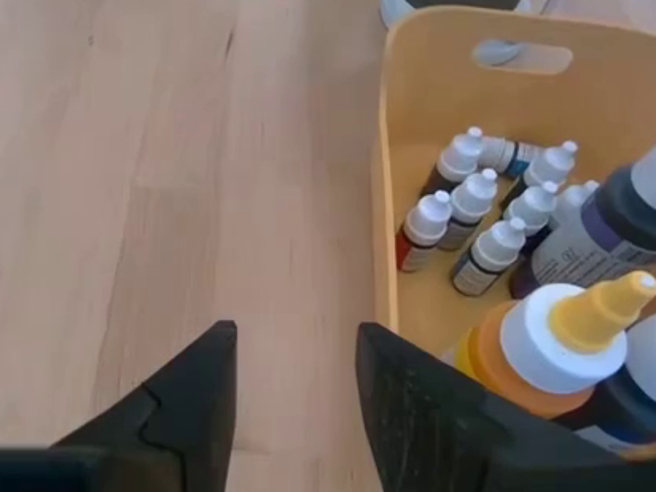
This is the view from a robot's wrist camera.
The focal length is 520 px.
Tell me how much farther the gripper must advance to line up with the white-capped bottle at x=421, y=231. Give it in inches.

4.6

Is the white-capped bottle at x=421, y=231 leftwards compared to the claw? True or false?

false

